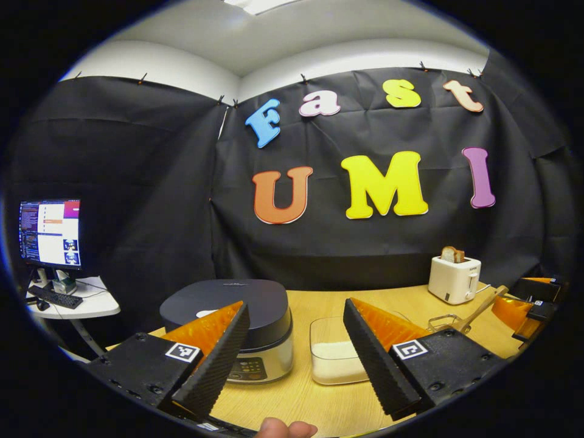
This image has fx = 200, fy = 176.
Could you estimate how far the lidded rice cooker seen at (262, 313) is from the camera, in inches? approx. 8.8 inches
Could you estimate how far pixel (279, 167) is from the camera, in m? approx. 0.917 meters
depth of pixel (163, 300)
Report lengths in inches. approx. 29.5 inches
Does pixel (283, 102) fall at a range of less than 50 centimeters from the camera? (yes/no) no
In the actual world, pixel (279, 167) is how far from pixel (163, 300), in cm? approx. 98.4 centimeters
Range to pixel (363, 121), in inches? approx. 28.2 inches
